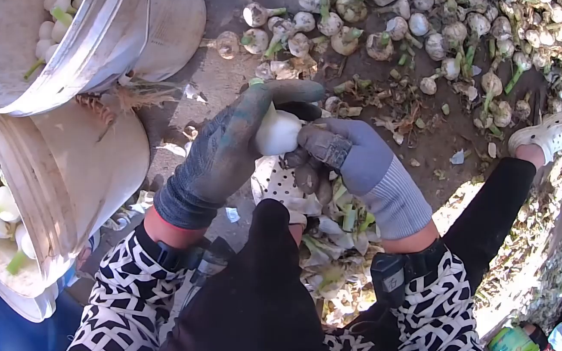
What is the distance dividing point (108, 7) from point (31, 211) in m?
0.227

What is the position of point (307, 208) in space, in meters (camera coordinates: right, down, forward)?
(0.052, 0.064, 0.512)

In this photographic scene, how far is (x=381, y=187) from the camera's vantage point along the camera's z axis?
0.235 m

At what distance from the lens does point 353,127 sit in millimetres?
248

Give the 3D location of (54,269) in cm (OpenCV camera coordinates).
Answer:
(-28.2, 13.5, 23.3)

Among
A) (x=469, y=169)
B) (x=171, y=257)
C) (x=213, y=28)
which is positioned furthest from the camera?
(x=469, y=169)

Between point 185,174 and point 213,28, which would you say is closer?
point 185,174

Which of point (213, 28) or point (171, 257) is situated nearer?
point (171, 257)

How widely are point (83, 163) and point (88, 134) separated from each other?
0.191 feet

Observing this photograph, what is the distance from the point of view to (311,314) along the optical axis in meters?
0.247

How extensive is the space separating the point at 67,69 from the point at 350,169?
26.7 centimetres

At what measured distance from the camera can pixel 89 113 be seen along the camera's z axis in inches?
13.63

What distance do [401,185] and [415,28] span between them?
1.306 feet

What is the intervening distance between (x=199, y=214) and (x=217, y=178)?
6.4 centimetres

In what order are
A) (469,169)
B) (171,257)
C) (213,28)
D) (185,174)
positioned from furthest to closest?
(469,169) > (213,28) > (171,257) > (185,174)

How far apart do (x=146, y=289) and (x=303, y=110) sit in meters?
0.270

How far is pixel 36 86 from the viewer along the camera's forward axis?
0.460ft

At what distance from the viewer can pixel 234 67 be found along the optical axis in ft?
1.585

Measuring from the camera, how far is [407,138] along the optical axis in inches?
21.43

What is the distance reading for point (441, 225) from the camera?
63.7 cm

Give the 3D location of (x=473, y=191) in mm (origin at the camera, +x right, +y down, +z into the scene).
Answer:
(546, 63, 608)

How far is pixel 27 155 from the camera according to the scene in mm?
196
